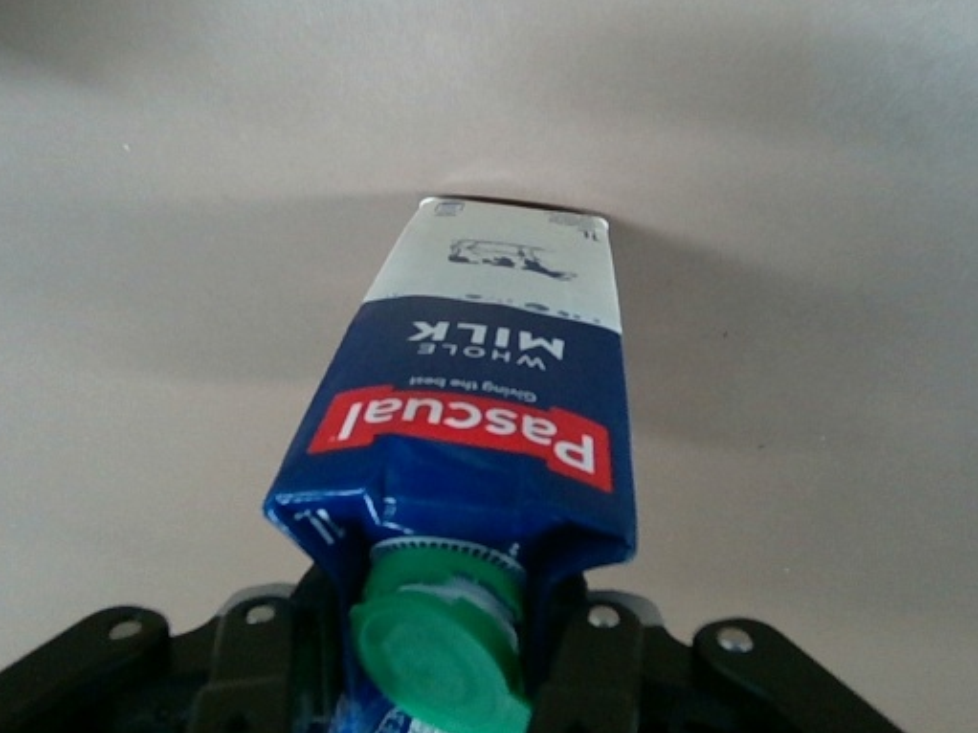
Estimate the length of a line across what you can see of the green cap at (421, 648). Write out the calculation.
Real span ~ 2.7 cm
Edge pixels: (357, 655), (517, 640)
Apparent span = sqrt((517 - 357)**2 + (655 - 640)**2) = 161 px
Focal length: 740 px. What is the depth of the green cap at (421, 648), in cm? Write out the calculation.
Depth = focal length * real span / apparent span = 740 * 2.7 / 161 = 12.4 cm
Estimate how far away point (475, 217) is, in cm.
23.6
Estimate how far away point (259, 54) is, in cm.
28.8
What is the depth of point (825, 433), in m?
0.323
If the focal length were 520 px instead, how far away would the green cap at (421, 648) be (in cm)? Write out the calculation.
Depth = focal length * real span / apparent span = 520 * 2.7 / 161 = 8.7 cm
